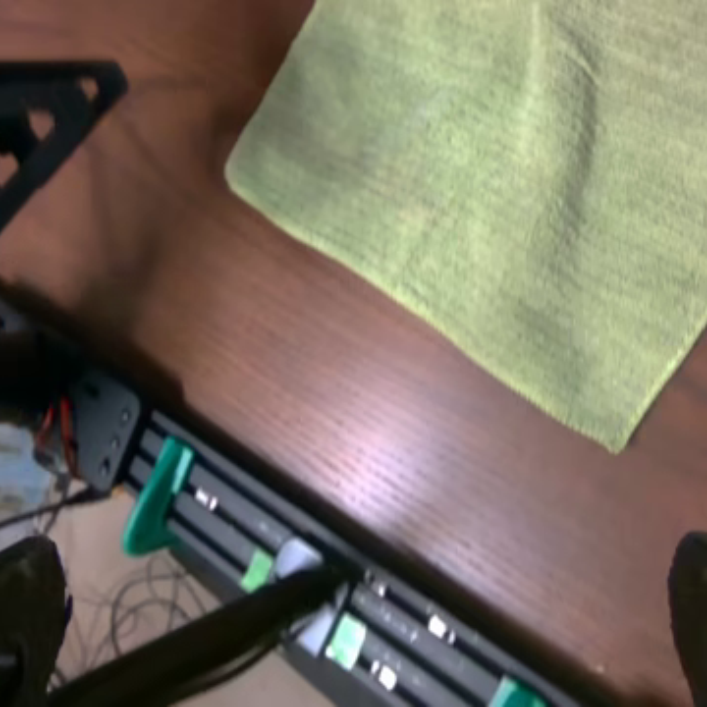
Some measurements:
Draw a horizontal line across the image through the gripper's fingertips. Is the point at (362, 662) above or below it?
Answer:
The point at (362, 662) appears below the gripper's fingertips in the image.
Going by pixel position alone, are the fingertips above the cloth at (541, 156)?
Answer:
No.
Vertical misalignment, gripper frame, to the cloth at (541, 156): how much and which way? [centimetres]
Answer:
Offset is 2.6 cm up.
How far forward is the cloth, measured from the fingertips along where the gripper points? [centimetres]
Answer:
26.8 cm or so.
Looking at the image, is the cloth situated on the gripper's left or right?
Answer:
The cloth? right.
